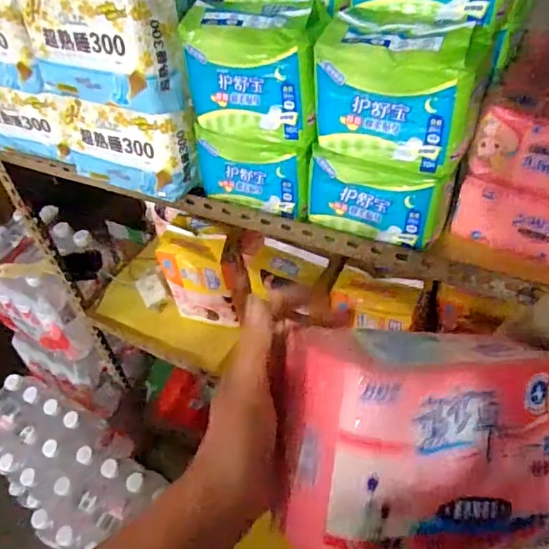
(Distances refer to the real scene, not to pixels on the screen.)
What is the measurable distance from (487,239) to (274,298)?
35.4cm

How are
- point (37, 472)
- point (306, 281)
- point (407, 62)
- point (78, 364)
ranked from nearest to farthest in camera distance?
point (407, 62) < point (306, 281) < point (37, 472) < point (78, 364)

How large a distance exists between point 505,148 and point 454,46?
0.117 metres

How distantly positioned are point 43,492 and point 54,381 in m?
0.280

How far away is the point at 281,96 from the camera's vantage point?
1.521ft

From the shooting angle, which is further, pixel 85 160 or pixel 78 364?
pixel 78 364

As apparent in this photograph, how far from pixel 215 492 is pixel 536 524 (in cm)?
17.8

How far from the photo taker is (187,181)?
0.579m

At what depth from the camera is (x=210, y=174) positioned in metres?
0.569

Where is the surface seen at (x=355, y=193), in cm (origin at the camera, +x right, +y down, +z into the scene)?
(7.7, -7.8, 48.3)

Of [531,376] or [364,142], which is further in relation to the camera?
[364,142]

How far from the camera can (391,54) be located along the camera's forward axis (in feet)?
1.278

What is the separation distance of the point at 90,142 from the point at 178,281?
0.344m

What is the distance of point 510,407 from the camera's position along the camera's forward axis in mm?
273

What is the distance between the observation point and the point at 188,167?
1.854ft

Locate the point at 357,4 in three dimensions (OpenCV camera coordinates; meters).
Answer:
(0.073, -0.239, 0.444)

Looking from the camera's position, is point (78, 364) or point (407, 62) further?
point (78, 364)

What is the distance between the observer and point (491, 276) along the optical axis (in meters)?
0.454

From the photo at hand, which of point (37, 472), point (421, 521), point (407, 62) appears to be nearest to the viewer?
point (421, 521)

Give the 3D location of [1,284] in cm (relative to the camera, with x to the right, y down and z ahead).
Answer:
(-52.8, 1.8, 100.1)

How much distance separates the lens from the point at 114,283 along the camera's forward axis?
1066 mm

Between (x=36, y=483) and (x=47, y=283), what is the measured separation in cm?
37.1

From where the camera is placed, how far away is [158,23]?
46.0 cm
